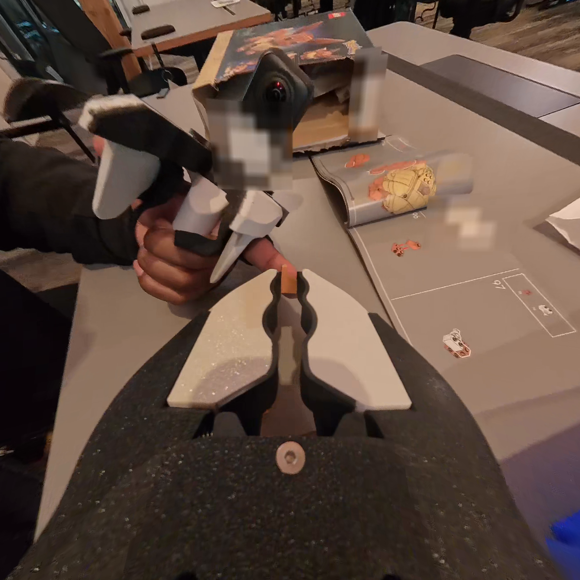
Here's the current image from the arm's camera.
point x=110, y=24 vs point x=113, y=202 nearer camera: point x=113, y=202
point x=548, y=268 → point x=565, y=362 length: 8.5 cm
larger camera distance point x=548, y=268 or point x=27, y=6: point x=27, y=6
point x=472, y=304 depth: 19.9 cm
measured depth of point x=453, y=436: 5.8 cm
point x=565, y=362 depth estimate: 17.0 cm
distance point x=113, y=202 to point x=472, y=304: 25.8 cm
